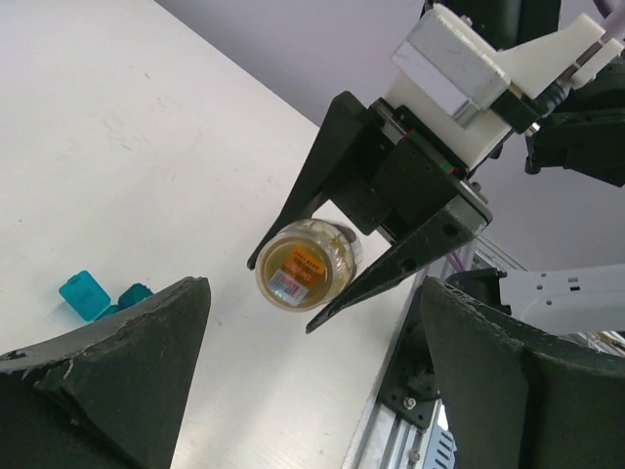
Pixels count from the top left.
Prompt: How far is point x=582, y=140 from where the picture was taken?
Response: 219 mm

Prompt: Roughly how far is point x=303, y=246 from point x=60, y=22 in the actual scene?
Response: 588 mm

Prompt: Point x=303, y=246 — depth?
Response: 182 mm

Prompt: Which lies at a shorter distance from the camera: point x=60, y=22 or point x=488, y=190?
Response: point x=60, y=22

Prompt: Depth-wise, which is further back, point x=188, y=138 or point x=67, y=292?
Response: point x=188, y=138

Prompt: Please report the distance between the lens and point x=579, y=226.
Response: 632 mm

